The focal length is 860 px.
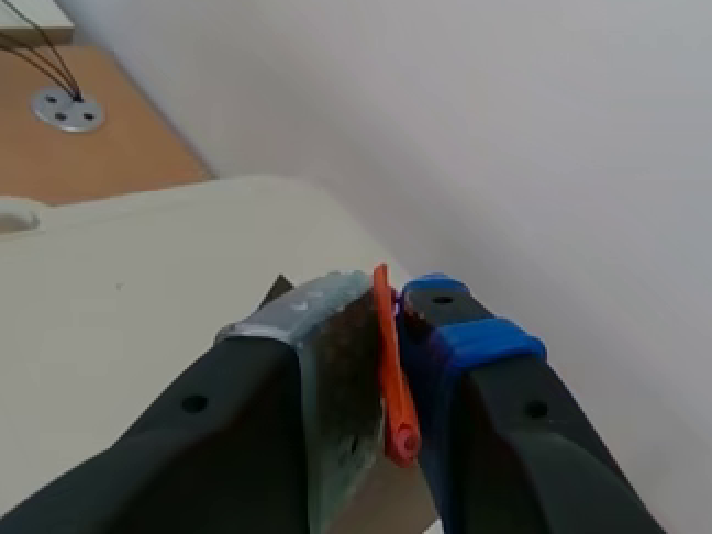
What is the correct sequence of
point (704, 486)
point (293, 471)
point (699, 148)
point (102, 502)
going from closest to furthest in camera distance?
point (102, 502) < point (293, 471) < point (699, 148) < point (704, 486)

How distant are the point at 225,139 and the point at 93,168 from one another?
0.459ft

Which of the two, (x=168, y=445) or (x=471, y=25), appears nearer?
(x=168, y=445)

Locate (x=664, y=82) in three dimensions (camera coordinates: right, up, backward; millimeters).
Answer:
(224, 134, -604)

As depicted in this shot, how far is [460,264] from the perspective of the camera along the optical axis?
2.562 feet

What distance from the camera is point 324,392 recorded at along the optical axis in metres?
0.112

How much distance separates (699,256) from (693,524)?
0.225 m

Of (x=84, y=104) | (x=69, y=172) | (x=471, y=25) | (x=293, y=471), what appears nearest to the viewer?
(x=293, y=471)

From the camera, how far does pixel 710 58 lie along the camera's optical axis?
576mm

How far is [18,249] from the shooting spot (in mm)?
518

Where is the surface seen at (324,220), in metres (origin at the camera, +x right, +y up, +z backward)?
(-0.022, 0.034, -0.645)

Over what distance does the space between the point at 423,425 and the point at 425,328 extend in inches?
0.50

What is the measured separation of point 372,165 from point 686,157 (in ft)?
1.046

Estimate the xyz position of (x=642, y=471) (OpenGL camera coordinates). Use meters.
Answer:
(0.239, -0.171, -0.690)

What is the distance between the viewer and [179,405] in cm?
9.2

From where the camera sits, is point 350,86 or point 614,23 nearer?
point 614,23

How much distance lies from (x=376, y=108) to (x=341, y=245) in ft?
0.730

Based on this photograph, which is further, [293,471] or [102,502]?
[293,471]

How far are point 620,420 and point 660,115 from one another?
0.836ft

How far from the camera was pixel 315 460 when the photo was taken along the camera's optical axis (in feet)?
0.364

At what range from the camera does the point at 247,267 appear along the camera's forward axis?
1.897 feet

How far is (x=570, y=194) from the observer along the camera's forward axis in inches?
26.85

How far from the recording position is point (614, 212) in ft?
2.155
